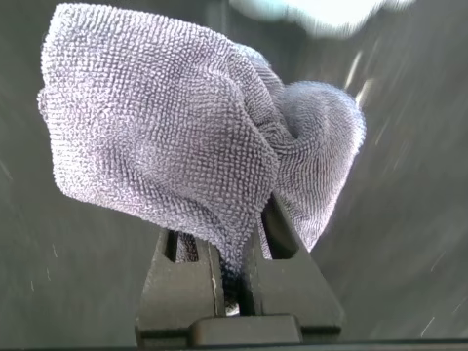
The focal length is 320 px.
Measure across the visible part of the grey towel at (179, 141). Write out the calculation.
Real size ≈ 5.6 cm
Endpoints: (145, 220), (226, 38)
Apparent size = √((226 − 145)² + (220 − 38)²) = 199 px
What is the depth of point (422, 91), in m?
0.22
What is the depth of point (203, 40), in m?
0.08
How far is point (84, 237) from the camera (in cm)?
18.8
